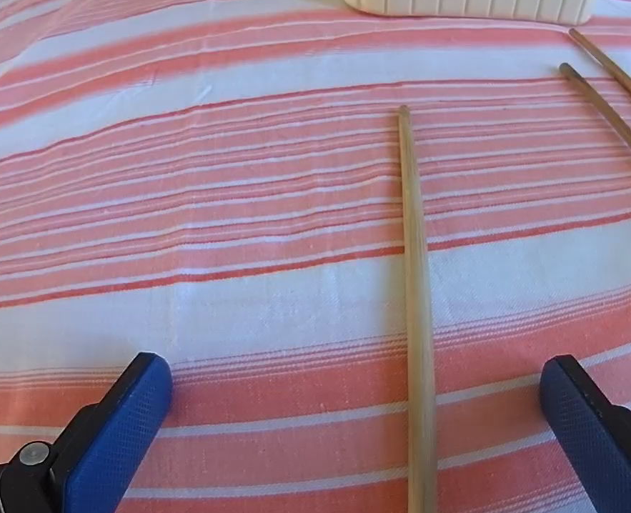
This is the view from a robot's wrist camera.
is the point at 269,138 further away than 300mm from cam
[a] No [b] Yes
[a]
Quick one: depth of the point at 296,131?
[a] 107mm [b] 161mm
[b]
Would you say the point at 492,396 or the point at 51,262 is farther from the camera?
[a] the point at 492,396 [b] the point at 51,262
[b]
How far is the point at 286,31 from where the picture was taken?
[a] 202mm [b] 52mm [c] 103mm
[a]
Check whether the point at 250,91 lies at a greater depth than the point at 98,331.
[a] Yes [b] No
[a]
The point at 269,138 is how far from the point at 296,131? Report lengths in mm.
10mm
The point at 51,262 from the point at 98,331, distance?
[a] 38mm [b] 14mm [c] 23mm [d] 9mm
[a]
